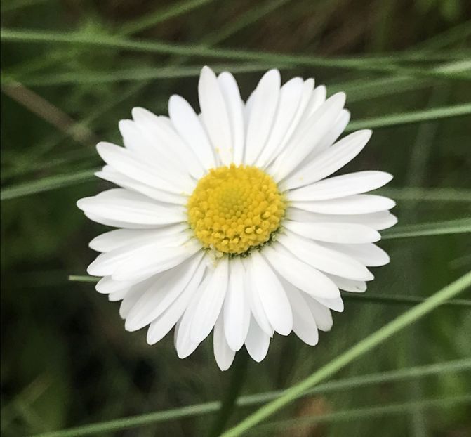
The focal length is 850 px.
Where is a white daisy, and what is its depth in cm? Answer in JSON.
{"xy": [237, 216], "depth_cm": 6.4}
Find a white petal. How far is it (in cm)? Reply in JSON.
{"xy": [342, 219], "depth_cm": 6.1}
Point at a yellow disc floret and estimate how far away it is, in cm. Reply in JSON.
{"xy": [235, 209], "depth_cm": 6.5}
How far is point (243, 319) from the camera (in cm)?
6.1
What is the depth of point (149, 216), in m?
0.067
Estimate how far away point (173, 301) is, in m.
0.064
